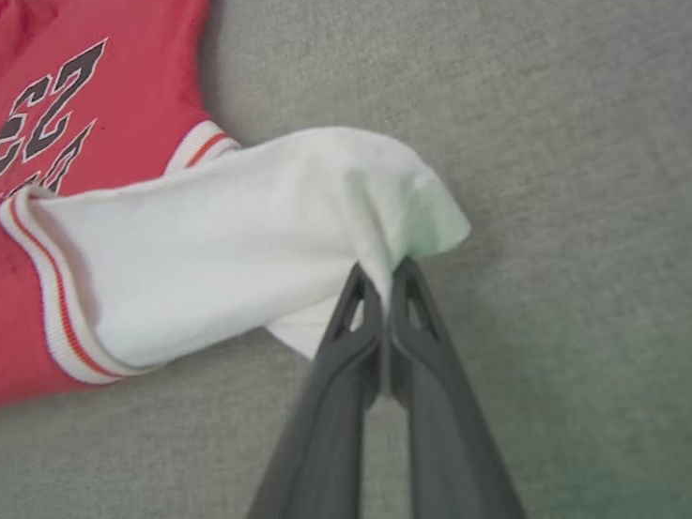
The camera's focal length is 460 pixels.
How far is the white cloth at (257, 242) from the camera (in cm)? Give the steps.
Physical span: about 5.3 cm
Endpoints: (234, 152), (282, 339)
Span in the image = sqrt((282 - 234)^2 + (339 - 152)^2) = 193 px
Distance from the camera = focal length * physical span / span in the image = 460 * 5.3 / 193 = 12.6 cm
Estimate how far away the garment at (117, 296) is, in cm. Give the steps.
Physical span: about 5.5 cm
Endpoints: (96, 191), (133, 373)
Span in the image = sqrt((133 - 96)^2 + (373 - 191)^2) = 186 px
Distance from the camera = focal length * physical span / span in the image = 460 * 5.5 / 186 = 13.6 cm
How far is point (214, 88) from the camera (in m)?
0.188
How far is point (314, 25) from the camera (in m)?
0.175
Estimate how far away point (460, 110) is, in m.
0.135
